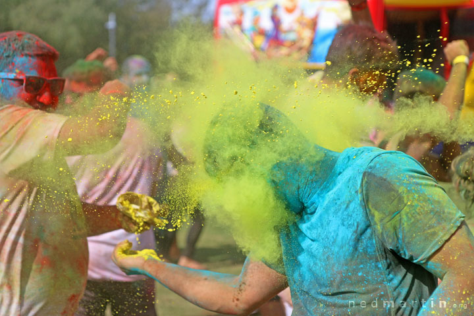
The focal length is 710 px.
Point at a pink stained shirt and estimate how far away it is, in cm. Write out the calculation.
Location: (112, 184)
Edge pixels: (103, 280), (130, 118)
Size in pixels = √((130 − 103)² + (280 − 118)²) = 164 px
Actual size ≈ 56.0 cm
Depth = focal length × actual size / size in pixels = 710 × 56.0 / 164 = 242.4 cm
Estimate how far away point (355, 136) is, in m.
2.18
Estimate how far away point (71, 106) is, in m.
2.34
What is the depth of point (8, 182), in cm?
241.0
